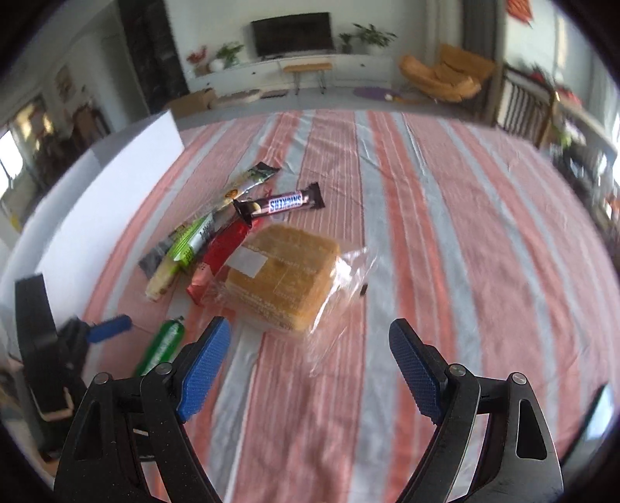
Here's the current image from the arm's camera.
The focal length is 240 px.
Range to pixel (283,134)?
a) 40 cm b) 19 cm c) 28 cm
a) 40 cm
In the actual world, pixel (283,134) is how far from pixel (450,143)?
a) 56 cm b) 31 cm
b) 31 cm
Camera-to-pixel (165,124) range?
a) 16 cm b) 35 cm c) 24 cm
b) 35 cm
